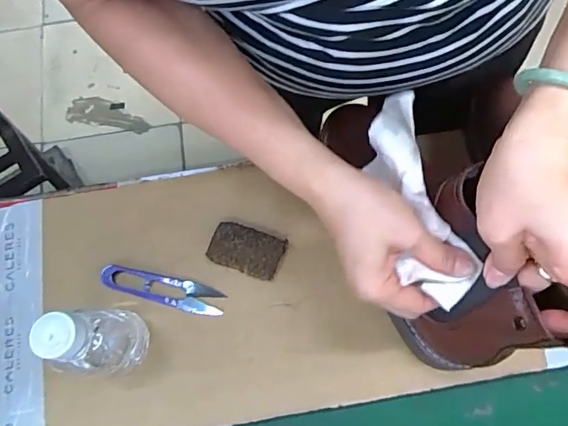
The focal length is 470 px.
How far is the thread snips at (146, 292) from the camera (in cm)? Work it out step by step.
Edges: (100, 279), (221, 309)
True span ≈ 12.0 cm
Span in the image = √((221 − 100)² + (309 − 279)²) = 125 px
Depth = focal length × true span / span in the image = 470 × 12.0 / 125 = 45.1 cm
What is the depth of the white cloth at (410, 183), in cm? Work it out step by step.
Edges: (376, 115), (453, 307)
True span ≈ 14.9 cm
Span in the image = √((453 − 376)² + (307 − 115)²) = 207 px
Depth = focal length × true span / span in the image = 470 × 14.9 / 207 = 33.8 cm
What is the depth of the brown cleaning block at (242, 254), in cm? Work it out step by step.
Edges: (212, 237), (280, 262)
True span ≈ 7.1 cm
Span in the image = √((280 − 212)² + (262 − 237)²) = 72 px
Depth = focal length × true span / span in the image = 470 × 7.1 / 72 = 46.3 cm
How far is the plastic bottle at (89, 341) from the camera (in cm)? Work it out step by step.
Edges: (29, 341), (149, 341)
True span ≈ 9.7 cm
Span in the image = 149 − 29 = 120 px
Depth = focal length × true span / span in the image = 470 × 9.7 / 120 = 38.0 cm
